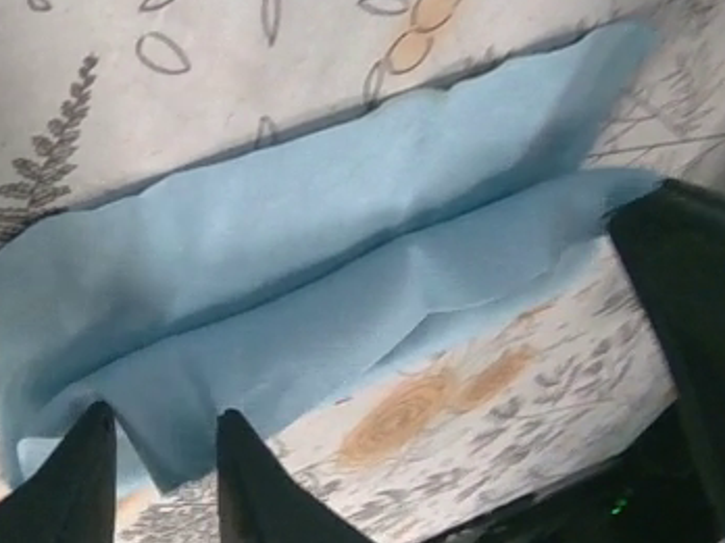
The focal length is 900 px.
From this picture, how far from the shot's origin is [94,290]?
0.133 m

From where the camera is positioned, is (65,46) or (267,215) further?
(267,215)

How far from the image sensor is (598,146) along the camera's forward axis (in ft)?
0.711

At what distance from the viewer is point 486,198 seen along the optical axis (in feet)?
0.638

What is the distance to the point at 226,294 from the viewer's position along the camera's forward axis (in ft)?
0.512

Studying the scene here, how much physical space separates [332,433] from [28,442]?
4.12 inches

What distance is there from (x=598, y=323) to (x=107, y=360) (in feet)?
0.677

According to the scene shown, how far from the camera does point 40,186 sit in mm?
113

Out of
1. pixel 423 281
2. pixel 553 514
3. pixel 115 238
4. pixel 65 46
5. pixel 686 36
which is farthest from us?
pixel 553 514

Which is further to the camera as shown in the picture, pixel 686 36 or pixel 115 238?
pixel 686 36

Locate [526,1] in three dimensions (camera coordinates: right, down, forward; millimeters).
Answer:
(26, -44, 157)

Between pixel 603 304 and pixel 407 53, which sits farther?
pixel 603 304

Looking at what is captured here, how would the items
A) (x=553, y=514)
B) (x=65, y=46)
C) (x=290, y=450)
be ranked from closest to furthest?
(x=65, y=46) → (x=290, y=450) → (x=553, y=514)

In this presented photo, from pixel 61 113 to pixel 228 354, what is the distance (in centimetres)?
6.1

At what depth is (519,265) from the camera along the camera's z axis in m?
0.190

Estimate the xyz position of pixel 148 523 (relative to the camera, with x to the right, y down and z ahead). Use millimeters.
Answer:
(-51, 60, 206)

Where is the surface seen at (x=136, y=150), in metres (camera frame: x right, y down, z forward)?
(-0.031, -0.017, 0.121)

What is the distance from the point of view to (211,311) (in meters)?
0.157

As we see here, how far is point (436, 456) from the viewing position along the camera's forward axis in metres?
0.310

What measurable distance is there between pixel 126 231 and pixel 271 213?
2.9 cm

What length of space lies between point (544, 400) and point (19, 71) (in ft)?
0.899

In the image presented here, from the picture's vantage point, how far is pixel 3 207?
0.111m

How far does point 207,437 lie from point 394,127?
6.1cm
